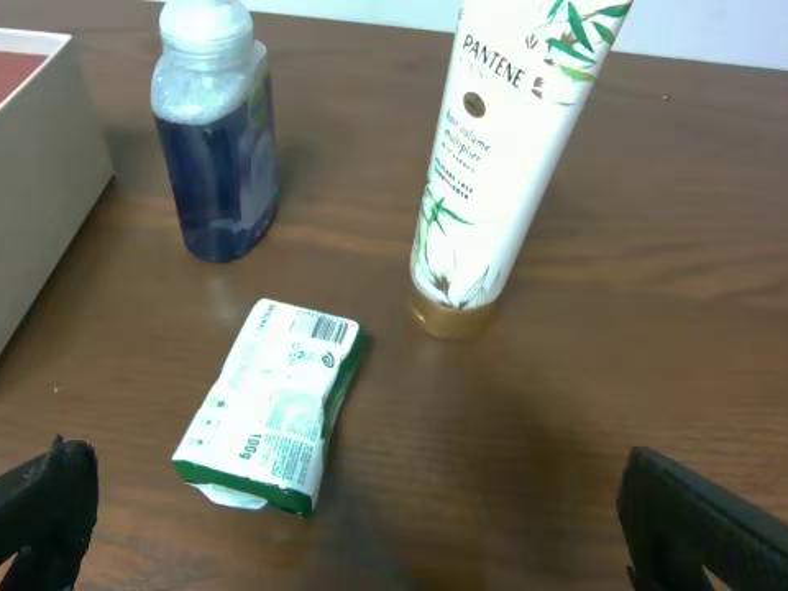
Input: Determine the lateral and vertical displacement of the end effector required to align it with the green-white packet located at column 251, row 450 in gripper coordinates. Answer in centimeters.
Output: Left by 4 centimeters, down by 6 centimeters
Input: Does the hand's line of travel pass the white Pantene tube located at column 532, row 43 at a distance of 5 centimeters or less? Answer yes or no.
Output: No
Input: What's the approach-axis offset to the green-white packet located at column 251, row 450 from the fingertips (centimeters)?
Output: Roughly 8 centimeters
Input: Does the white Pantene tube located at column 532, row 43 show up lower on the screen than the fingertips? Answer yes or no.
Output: No
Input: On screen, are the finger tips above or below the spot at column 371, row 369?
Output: Below
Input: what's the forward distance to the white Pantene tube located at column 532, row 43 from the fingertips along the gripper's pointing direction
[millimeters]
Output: Roughly 111 millimeters
